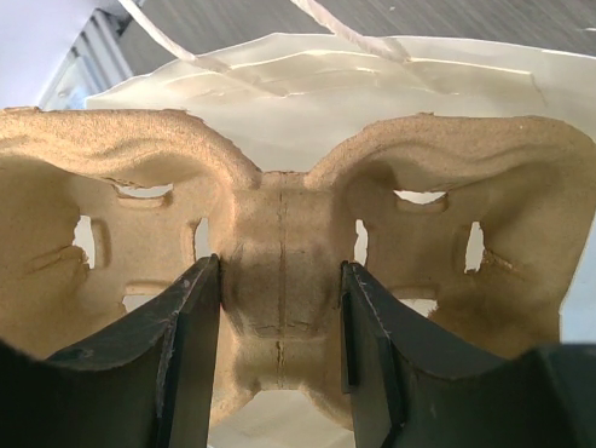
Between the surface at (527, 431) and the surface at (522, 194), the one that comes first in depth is the surface at (527, 431).
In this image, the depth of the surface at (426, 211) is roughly 17.3 centimeters.
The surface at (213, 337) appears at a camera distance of 11.2 centimeters.
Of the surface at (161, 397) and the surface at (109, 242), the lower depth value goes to the surface at (161, 397).
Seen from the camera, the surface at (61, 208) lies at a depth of 17.0 centimeters.
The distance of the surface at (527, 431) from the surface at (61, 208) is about 17.0 centimeters.
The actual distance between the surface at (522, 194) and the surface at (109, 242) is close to 15.1 centimeters.
